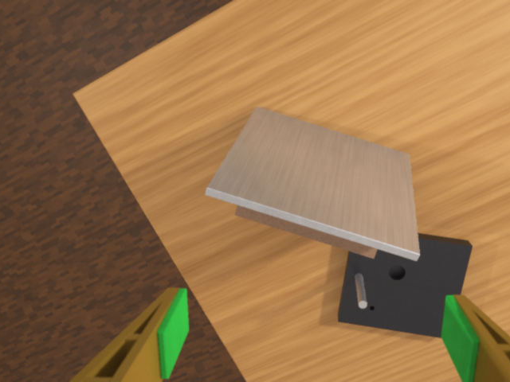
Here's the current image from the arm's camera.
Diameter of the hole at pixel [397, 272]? 0.016 m.
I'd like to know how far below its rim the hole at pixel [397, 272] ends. 0.009 m.
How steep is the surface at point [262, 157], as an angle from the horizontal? 72°.
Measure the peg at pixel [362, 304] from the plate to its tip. 0.055 m.
